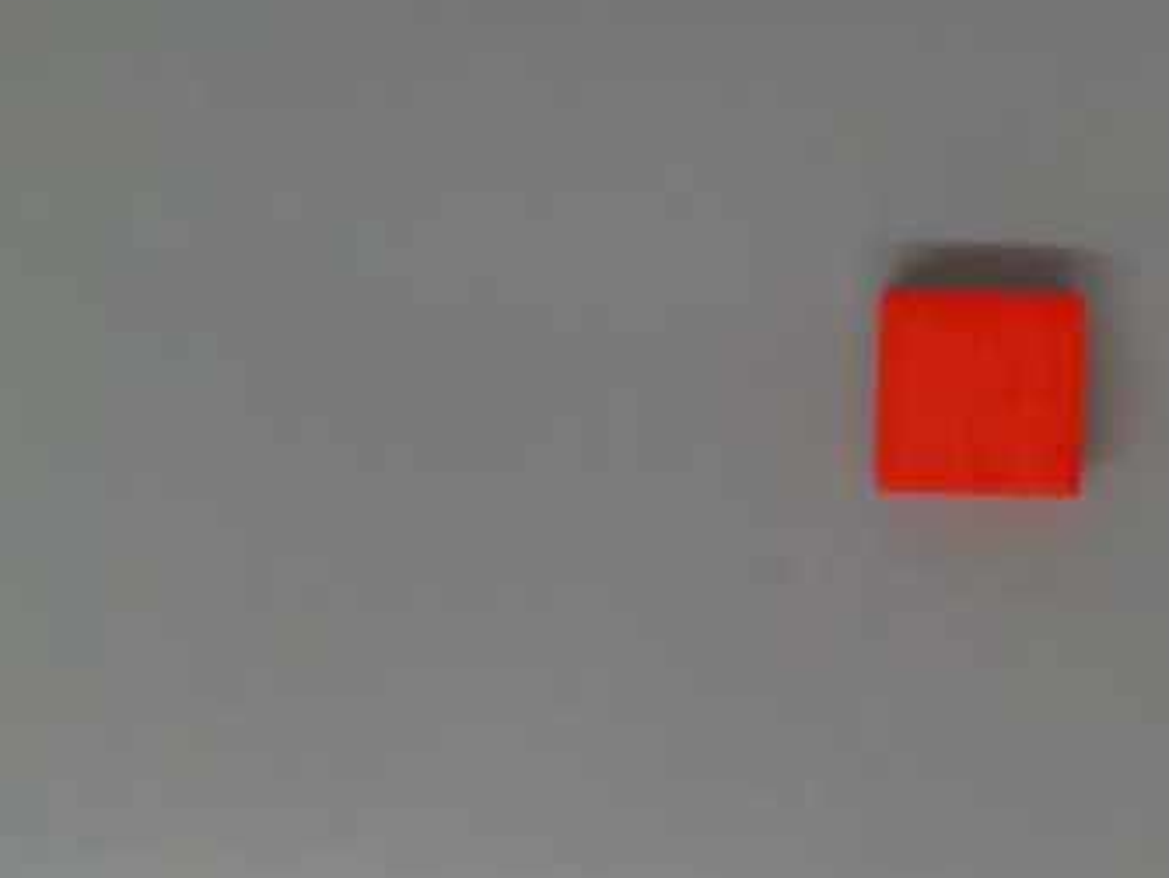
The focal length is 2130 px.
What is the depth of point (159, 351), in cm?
47.7
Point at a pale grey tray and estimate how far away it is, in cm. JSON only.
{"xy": [134, 250], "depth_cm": 47.6}
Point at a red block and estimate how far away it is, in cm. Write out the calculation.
Location: (981, 393)
Edges: (876, 391), (1086, 391)
Span in the image = 1086 - 876 = 210 px
Real span: about 4.5 cm
Distance = focal length * real span / span in the image = 2130 * 4.5 / 210 = 45.6 cm
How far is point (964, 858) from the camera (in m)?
0.477
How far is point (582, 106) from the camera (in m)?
0.474
